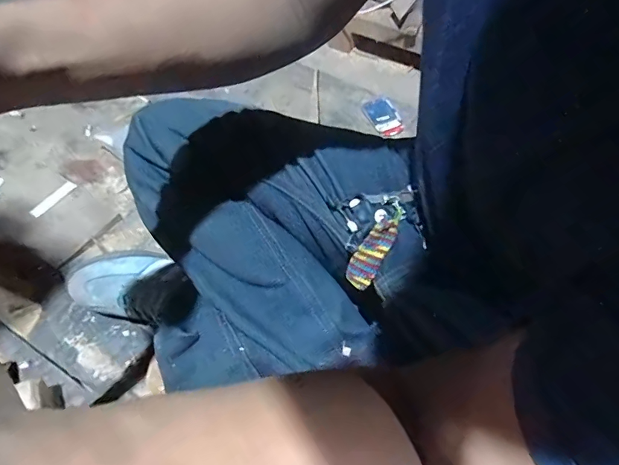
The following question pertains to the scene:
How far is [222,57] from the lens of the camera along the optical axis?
302mm

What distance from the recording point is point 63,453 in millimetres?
149

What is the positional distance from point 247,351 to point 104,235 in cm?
37.6

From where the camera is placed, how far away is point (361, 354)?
0.447 m

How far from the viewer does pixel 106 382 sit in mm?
550

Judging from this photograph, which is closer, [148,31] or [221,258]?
[148,31]

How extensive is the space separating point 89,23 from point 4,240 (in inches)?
22.04

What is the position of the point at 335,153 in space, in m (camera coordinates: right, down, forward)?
(0.029, -0.090, 0.497)

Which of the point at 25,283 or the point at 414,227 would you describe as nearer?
the point at 414,227

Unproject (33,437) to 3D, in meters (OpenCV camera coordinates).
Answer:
(-0.093, 0.069, 0.147)

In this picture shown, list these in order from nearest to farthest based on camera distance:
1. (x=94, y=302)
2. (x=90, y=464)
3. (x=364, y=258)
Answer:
(x=90, y=464)
(x=364, y=258)
(x=94, y=302)

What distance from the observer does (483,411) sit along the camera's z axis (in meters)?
0.213

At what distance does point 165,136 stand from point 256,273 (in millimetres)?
170

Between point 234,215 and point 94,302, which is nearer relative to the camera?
point 234,215

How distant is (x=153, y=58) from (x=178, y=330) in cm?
29.9

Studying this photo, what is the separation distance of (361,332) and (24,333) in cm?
46.9

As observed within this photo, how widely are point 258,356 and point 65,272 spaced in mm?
398

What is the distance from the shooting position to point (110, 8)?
0.256m

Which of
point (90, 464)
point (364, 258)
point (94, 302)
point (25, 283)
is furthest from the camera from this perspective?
point (25, 283)

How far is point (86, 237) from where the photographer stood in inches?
27.19

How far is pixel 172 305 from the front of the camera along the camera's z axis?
535mm

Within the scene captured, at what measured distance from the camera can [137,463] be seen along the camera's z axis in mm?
162

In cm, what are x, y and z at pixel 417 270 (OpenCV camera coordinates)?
(10.5, 3.7, 42.7)
